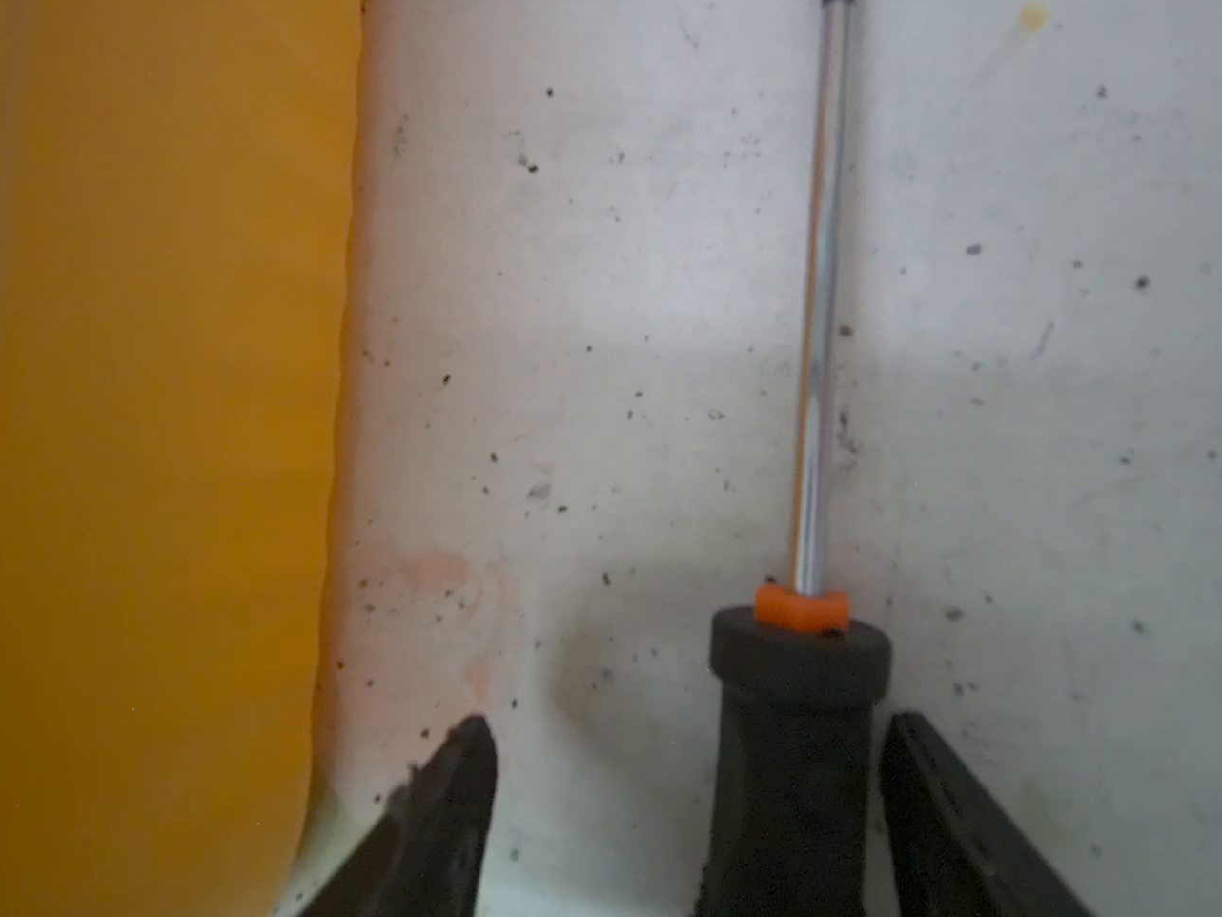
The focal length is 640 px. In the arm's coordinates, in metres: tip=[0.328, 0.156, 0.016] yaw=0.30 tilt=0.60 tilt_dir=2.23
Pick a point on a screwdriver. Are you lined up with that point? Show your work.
Screwdriver: pixel (799, 660)
Where the gripper would land if lowered vertically: (706, 716)
Offset right in the picture: about 0.016 m
Offset up in the picture: about 0.015 m
Picture right, in the arm's axes = (cos(yaw), sin(yaw)) = (cos(0.30), sin(0.30)) = (0.955, 0.296)
Picture up, in the arm's axes = (-sin(yaw), cos(yaw)) = (-0.296, 0.955)
Move = offset right * picture right + offset up * picture up = 0.016 * (0.955, 0.296) + 0.015 * (-0.296, 0.955) = (0.011, 0.019) m
New position = tip + move = (0.328, 0.156) + (0.011, 0.019) = (0.339, 0.175) m
Distance to move = sqrt(0.011^2 + 0.019^2) = 0.022 m
Lined up (within 0.02 m)? 0.022 >= 0.02, so no
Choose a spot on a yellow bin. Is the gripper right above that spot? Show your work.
Yellow bin: pixel (69, 621)
Where the gripper would land if lowered vertically: (706, 716)
Offset right in the picture: about -0.058 m
Offset up in the picture: about 0.023 m
Picture right, in the arm's axes = (cos(yaw), sin(yaw)) = (cos(0.30), sin(0.30)) = (0.955, 0.296)
Picture up, in the arm's axes = (-sin(yaw), cos(yaw)) = (-0.296, 0.955)
Move = offset right * picture right + offset up * picture up = -0.058 * (0.955, 0.296) + 0.023 * (-0.296, 0.955) = (-0.062, 0.005) m
New position = tip + move = (0.328, 0.156) + (-0.062, 0.005) = (0.266, 0.161) m
Distance to move = sqrt((-0.062)^2 + 0.005^2) = 0.062 m
Lined up (within 0.02 m)? 0.062 >= 0.02, so no
